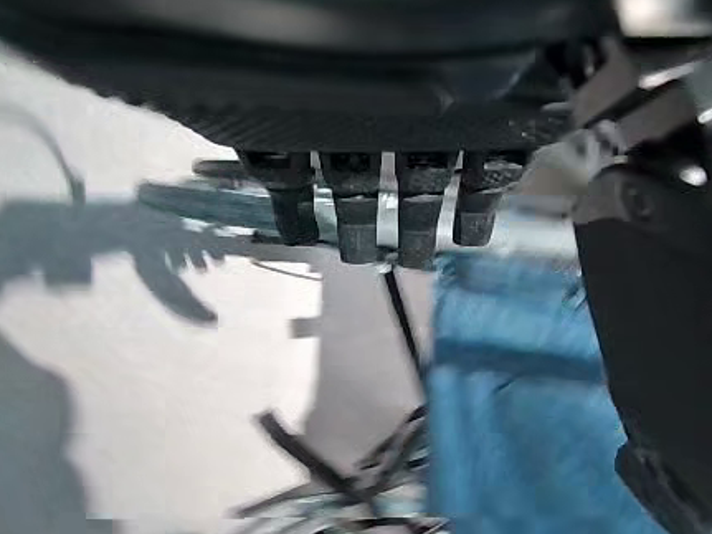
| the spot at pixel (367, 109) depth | 7 cm. |
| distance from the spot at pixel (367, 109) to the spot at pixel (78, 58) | 3 cm. |
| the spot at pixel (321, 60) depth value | 6 cm. |
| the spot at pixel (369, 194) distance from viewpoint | 14 cm. |
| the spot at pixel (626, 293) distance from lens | 7 cm. |
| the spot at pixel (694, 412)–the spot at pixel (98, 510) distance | 68 cm. |
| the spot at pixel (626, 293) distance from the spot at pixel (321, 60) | 6 cm. |
